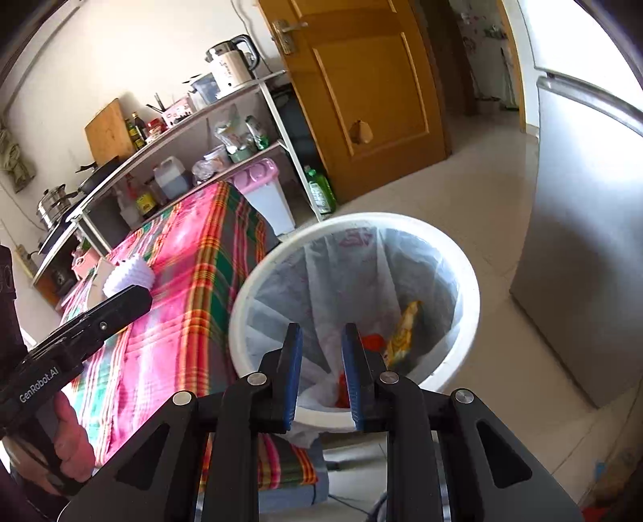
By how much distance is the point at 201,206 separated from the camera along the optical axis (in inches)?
16.94

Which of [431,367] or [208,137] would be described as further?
[208,137]

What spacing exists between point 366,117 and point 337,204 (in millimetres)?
480

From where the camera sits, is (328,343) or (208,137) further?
(208,137)

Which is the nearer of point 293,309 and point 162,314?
point 162,314

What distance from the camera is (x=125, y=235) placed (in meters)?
1.048

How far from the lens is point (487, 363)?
0.496m

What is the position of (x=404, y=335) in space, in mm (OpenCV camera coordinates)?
(105, 81, 287)

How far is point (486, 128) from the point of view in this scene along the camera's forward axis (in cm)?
154.2

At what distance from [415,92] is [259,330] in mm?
1351

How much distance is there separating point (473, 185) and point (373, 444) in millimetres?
1214

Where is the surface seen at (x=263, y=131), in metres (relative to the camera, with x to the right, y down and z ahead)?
(-0.291, -0.715, 1.112)

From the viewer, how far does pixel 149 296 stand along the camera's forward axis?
0.418ft

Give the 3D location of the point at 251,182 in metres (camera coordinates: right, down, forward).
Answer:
(-0.300, -0.388, 1.015)

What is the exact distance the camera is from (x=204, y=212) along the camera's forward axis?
1.301 ft

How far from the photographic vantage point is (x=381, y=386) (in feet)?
0.235

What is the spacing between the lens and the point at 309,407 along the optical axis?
16.6 centimetres

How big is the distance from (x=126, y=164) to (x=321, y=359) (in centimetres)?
101.9

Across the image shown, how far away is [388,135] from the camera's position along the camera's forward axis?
3.578 ft

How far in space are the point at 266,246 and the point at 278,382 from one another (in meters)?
0.515

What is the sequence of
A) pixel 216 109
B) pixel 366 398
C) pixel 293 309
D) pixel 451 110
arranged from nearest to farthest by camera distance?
pixel 366 398, pixel 293 309, pixel 216 109, pixel 451 110

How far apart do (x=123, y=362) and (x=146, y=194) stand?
1243mm

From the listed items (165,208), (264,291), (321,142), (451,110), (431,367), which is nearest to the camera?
(431,367)
